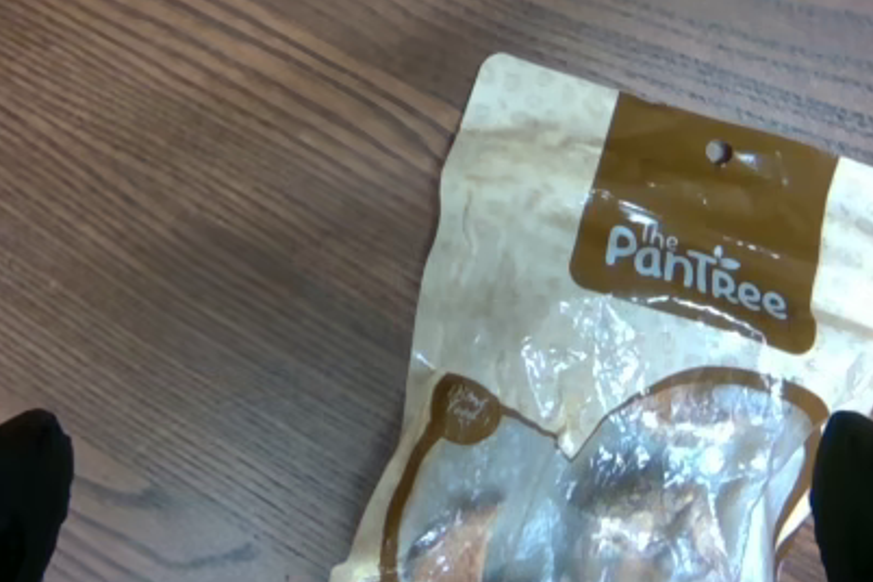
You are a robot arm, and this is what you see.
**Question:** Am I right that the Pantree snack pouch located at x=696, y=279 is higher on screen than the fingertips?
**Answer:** yes

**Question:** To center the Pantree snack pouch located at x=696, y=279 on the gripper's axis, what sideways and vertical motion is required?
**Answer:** 7.6cm right / 3.4cm down

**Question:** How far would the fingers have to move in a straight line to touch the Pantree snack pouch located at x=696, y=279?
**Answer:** 13.0cm

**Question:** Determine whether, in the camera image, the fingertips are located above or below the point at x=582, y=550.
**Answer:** above

